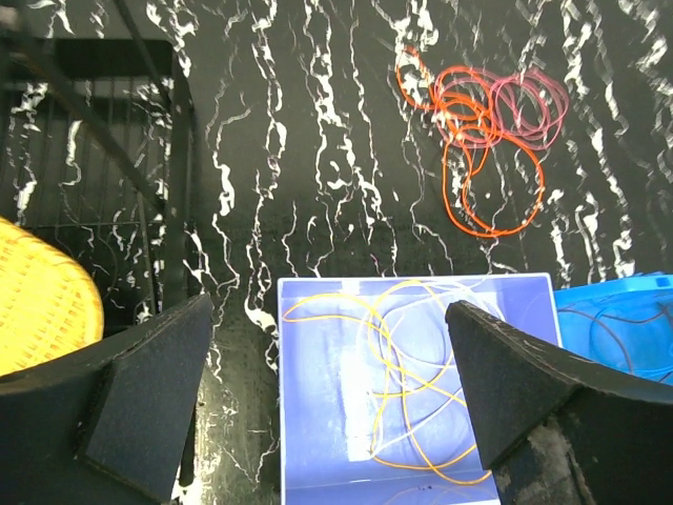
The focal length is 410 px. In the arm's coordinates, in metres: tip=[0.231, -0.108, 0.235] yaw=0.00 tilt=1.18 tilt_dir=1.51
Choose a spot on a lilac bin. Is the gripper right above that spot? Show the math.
Lilac bin: pixel (321, 380)
Where the gripper would land: (295, 353)
Offset right in the picture ≈ 0.023 m
Offset up in the picture ≈ -0.022 m
Picture right, in the arm's axes = (cos(yaw), sin(yaw)) = (cos(0.00), sin(0.00)) = (1.000, 0.000)
Picture up, in the arm's axes = (-sin(yaw), cos(yaw)) = (0.000, 1.000)
Move = offset right × picture right + offset up × picture up = 0.023 × (1.000, 0.000) + (-0.022) × (0.000, 1.000) = (0.023, -0.022) m
Target = tip + move = (0.231, -0.108) + (0.023, -0.022) = (0.254, -0.130) m
Length of the move = √(0.023² + (-0.022)²) = 0.032 m
Lined up (within 0.02 m)? 0.032 ≥ 0.02, so no
